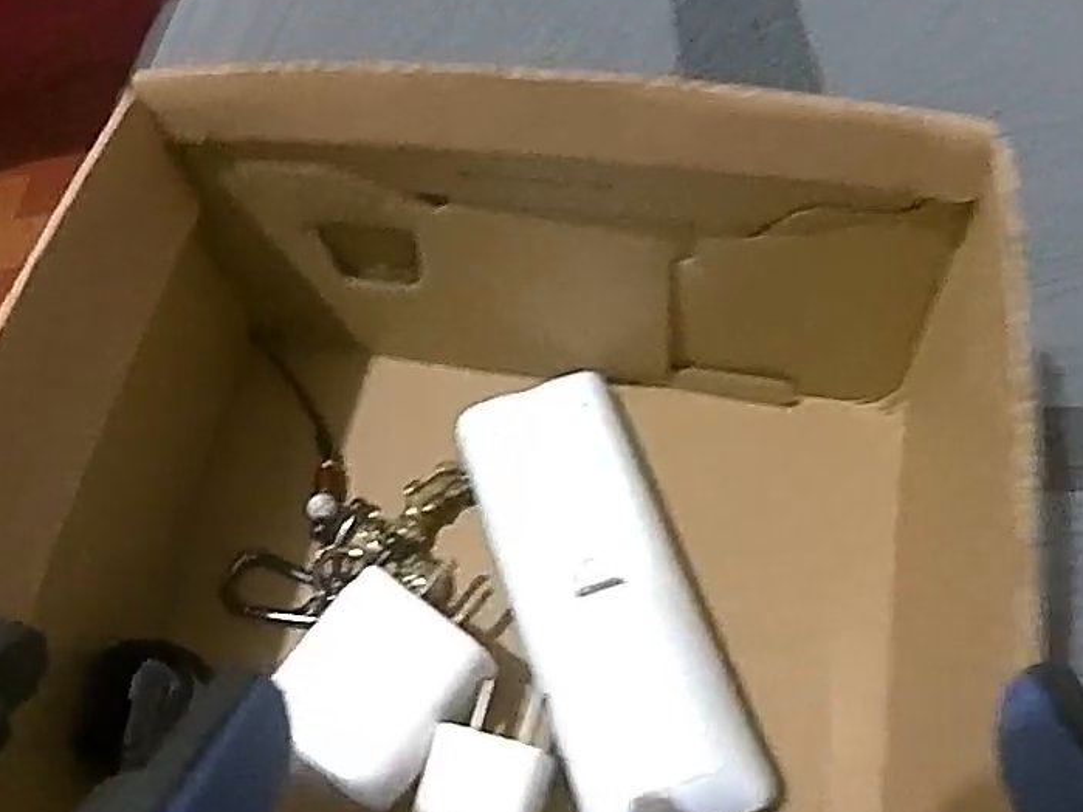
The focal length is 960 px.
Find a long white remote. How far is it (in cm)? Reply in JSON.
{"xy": [654, 738], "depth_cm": 22.1}
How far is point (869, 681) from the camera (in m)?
0.25
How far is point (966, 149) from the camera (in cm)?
19.5
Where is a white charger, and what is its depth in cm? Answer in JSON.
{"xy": [378, 667], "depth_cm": 22.5}
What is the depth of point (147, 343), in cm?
22.7
